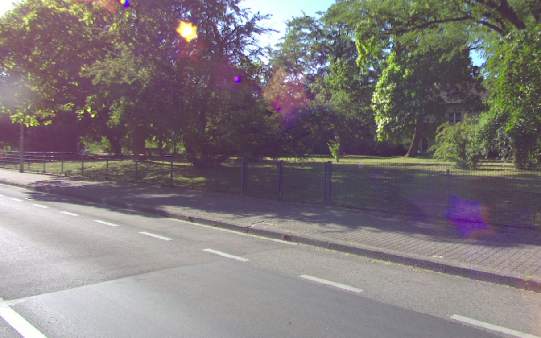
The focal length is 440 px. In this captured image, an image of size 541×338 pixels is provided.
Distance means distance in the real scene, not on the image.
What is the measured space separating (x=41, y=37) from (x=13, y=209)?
1034cm

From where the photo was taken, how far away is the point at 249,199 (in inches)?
489

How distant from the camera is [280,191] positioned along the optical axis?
11.6m

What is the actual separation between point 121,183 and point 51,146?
19.2 meters

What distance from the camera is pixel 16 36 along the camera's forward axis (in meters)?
20.6

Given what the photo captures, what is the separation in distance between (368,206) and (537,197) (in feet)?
11.6

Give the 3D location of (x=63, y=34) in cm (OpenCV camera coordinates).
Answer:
(-946, -605, 2124)

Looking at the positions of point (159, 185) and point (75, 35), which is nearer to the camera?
point (159, 185)

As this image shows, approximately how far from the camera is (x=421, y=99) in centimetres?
2846

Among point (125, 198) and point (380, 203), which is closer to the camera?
point (380, 203)

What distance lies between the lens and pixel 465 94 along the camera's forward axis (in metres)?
28.0

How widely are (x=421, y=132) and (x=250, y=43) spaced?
18.4 metres

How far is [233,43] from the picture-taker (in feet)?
54.9

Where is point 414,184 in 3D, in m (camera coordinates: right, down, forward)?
(3.79, 0.41, 11.41)

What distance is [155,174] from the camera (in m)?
19.4

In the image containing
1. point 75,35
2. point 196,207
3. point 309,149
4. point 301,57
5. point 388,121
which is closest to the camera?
point 196,207

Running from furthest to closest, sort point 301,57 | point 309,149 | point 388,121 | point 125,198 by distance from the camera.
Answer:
1. point 301,57
2. point 388,121
3. point 309,149
4. point 125,198

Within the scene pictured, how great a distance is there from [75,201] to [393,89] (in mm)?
21411

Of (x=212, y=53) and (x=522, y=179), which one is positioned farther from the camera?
(x=212, y=53)

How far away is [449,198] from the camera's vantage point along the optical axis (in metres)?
8.26

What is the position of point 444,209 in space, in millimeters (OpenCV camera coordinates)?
(3643, 827, 9034)

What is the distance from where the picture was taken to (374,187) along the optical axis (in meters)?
11.7

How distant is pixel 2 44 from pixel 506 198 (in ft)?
68.3
